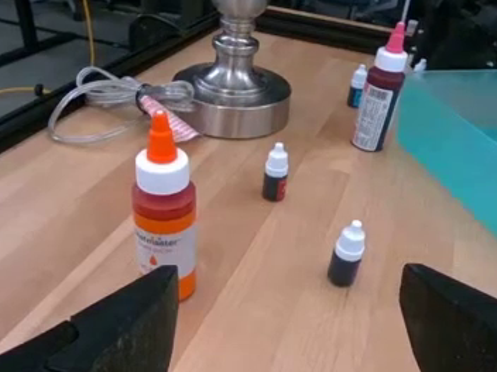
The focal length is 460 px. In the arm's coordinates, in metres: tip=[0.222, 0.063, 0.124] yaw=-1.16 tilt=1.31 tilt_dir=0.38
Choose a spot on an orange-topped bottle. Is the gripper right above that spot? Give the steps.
Orange-topped bottle: at (161, 188)
Where the gripper would land: below the image
Error right in the image ~ -0.051 m
Error up in the image ~ 0.118 m
Image right, in the arm's axes = (cos(yaw), sin(yaw)) = (cos(-1.16), sin(-1.16)) = (0.399, -0.917)
Image up, in the arm's axes = (-sin(yaw), cos(yaw)) = (0.917, 0.399)
Move = error right * image right + error up * image up = -0.051 * (0.399, -0.917) + 0.118 * (0.917, 0.399) = (0.088, 0.094) m
Goal = tip + move = (0.222, 0.063) + (0.088, 0.094) = (0.310, 0.157) m
Length of the move = sqrt(0.088**2 + 0.094**2) = 0.129 m
Lined up (within 0.02 m)? 0.129 >= 0.02, so no
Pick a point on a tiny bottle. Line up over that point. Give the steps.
Tiny bottle: at (278, 158)
Where the gripper would land: below the image
Error right in the image ~ 0.020 m
Error up in the image ~ 0.238 m
Image right, in the arm's axes = (cos(yaw), sin(yaw)) = (cos(-1.16), sin(-1.16)) = (0.399, -0.917)
Image up, in the arm's axes = (-sin(yaw), cos(yaw)) = (0.917, 0.399)
Move = error right * image right + error up * image up = 0.020 * (0.399, -0.917) + 0.238 * (0.917, 0.399) = (0.226, 0.077) m
Goal = tip + move = (0.222, 0.063) + (0.226, 0.077) = (0.448, 0.140) m
Length of the move = sqrt(0.226**2 + 0.077**2) = 0.239 m
Lined up to begin with (within 0.02 m)? 0.239 >= 0.02, so no
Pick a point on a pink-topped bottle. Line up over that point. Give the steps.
Pink-topped bottle: at (384, 82)
Where the gripper would land: below the image
Error right in the image ~ 0.115 m
Error up in the image ~ 0.324 m
Image right, in the arm's axes = (cos(yaw), sin(yaw)) = (cos(-1.16), sin(-1.16)) = (0.399, -0.917)
Image up, in the arm's axes = (-sin(yaw), cos(yaw)) = (0.917, 0.399)
Move = error right * image right + error up * image up = 0.115 * (0.399, -0.917) + 0.324 * (0.917, 0.399) = (0.343, 0.024) m
Goal = tip + move = (0.222, 0.063) + (0.343, 0.024) = (0.565, 0.087) m
Length of the move = sqrt(0.343**2 + 0.024**2) = 0.344 m
Lined up to begin with (within 0.02 m)? 0.344 >= 0.02, so no
